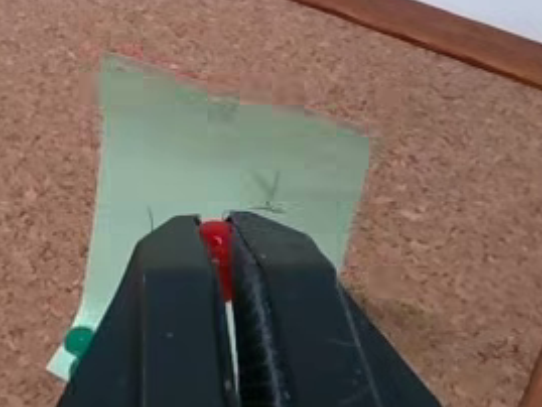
**Which is the more distant of pixel (160, 285) and pixel (200, 45)? Reply in plain English.**
Pixel (200, 45) is farther.

**Where along the depth axis is the red pushpin at pixel (212, 240), counting from the camera (centimetres)? No need to be exact. Reply in plain English.**
Approximately 9 centimetres.

**What distance separates the red pushpin at pixel (212, 240) from pixel (210, 156) (centimetres)? No need to be exact. Reply in plain English.**
It comes to 3 centimetres.

**Pixel (113, 19) vs pixel (210, 156): is the first one nearer the camera?**
No

**What is the range offset of pixel (422, 174) behind pixel (242, 254) (centimetres)? No need to be exact. Reply in plain English.**
12 centimetres farther.

**the depth at pixel (186, 281) (centimetres)? No need to be exact. Reply in plain English.**
About 8 centimetres.

**If I drew a straight line from pixel (113, 19) to pixel (422, 174), how long would it be (centimetres)? No need to be exact. Reply in plain English.**
Straight line: 10 centimetres.

